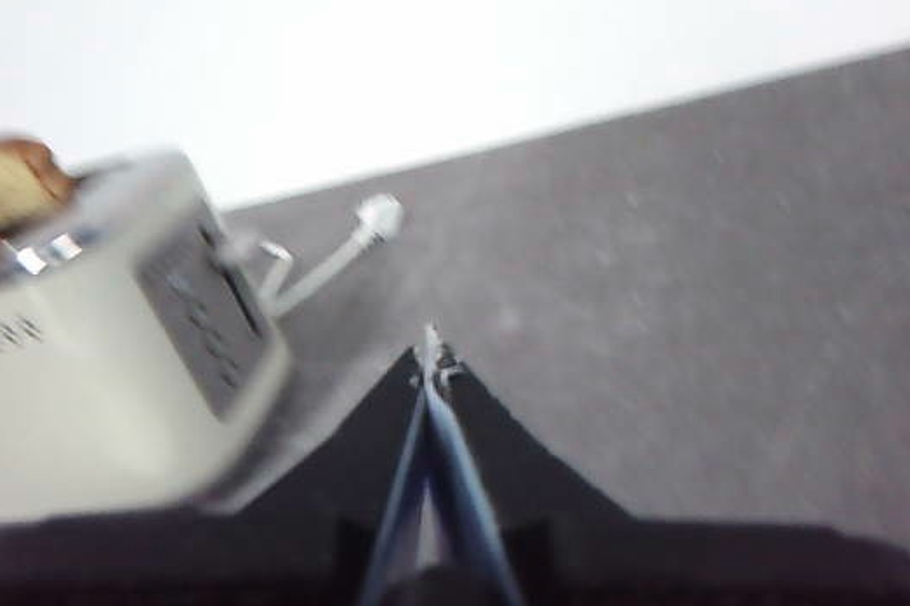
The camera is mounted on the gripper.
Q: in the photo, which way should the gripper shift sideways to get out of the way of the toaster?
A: right
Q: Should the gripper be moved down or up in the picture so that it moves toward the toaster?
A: down
